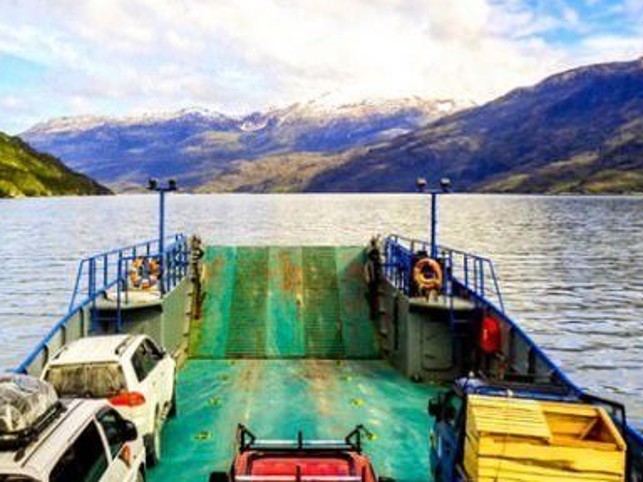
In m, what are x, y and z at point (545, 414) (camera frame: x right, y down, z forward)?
(3.33, 2.56, 11.09)

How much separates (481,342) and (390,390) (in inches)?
106

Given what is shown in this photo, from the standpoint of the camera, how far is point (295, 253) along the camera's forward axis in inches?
1027

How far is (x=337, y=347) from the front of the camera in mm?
22244

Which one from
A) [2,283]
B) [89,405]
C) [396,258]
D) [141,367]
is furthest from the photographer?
[2,283]

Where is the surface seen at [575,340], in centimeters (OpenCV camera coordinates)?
(1270, 490, 3693)

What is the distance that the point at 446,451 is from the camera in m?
11.9

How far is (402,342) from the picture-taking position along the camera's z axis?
20.7 m

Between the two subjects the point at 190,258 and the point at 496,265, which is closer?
the point at 190,258

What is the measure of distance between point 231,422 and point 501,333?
7.20 metres

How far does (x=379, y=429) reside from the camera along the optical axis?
16346 mm

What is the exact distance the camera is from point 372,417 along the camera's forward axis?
671 inches

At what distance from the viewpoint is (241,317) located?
23400 mm

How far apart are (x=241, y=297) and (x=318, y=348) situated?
3.69 metres

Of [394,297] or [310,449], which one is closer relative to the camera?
[310,449]

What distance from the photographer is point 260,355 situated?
71.5 ft

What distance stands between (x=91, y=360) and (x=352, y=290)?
40.8ft

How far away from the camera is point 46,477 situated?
8015mm

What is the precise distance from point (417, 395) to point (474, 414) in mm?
8268

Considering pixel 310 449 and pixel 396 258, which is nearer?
pixel 310 449

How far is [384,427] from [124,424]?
6.96 m

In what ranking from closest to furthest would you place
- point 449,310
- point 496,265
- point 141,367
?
point 141,367
point 449,310
point 496,265

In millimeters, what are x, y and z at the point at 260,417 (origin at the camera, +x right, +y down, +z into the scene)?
(-1476, 4098, 16811)
